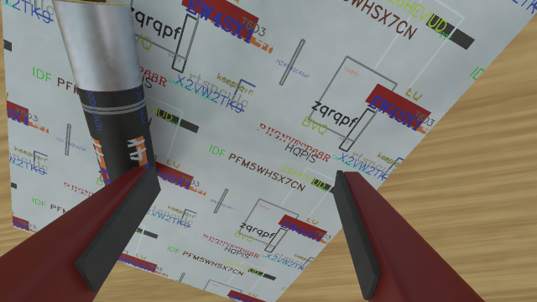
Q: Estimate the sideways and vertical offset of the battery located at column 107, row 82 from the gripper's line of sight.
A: left by 0.038 m, then up by 0.034 m
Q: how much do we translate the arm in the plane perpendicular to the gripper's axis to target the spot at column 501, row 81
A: right by 0.099 m, then up by 0.028 m
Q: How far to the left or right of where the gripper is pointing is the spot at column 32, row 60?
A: left by 0.075 m
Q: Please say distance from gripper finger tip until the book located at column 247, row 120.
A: 0.022 m
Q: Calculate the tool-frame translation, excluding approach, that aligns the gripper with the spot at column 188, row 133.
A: left by 0.024 m, then up by 0.010 m
